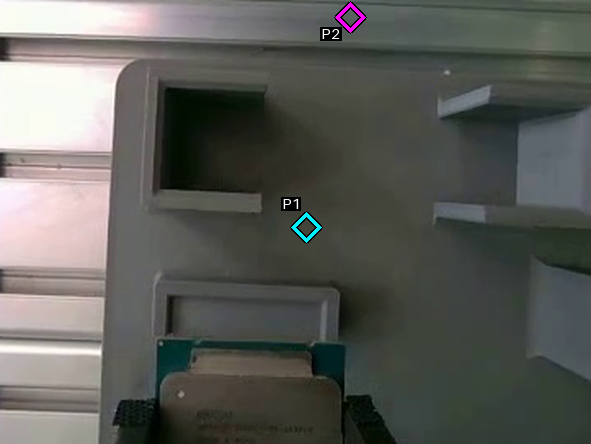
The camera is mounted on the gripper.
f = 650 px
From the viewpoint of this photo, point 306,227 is 8.6 in away.
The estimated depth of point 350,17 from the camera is 8.7 in.
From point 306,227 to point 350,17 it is 2.9 in.
